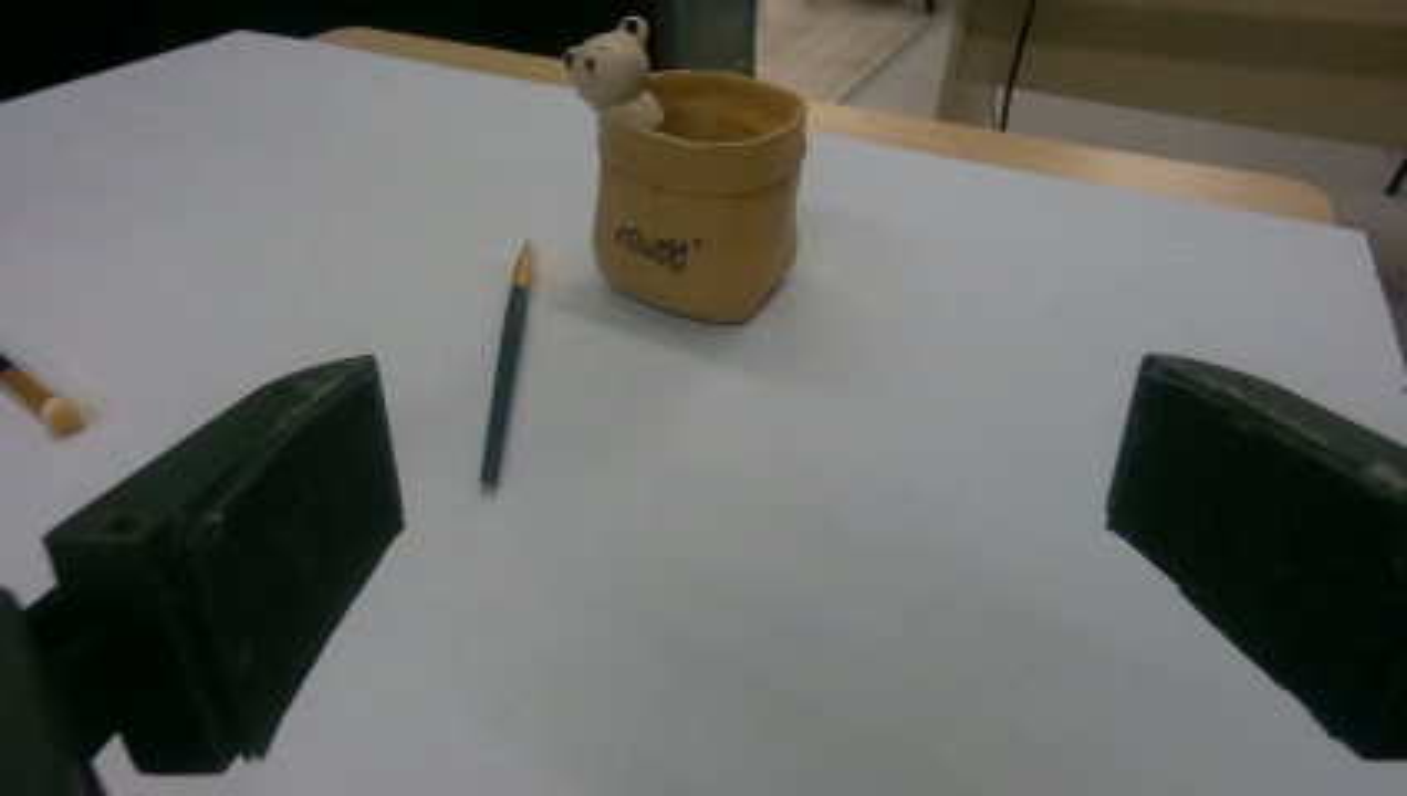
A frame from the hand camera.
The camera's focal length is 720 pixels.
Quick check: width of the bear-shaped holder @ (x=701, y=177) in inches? around 3.0in
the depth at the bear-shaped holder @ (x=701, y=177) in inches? around 9.9in
